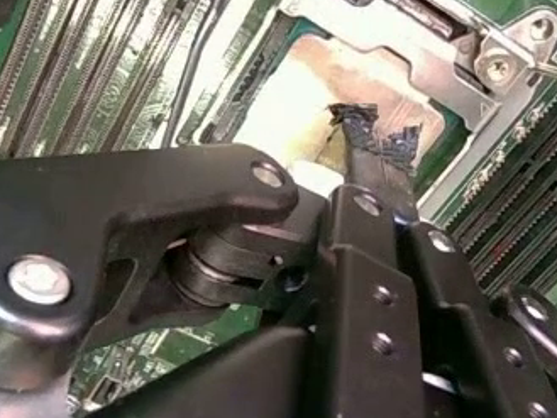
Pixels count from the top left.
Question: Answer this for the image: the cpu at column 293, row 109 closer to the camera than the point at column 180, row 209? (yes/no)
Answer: no

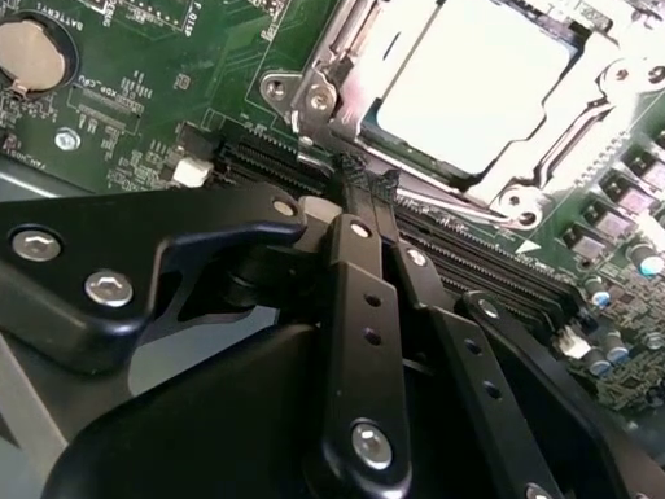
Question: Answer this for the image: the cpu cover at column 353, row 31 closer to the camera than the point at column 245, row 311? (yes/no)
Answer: no

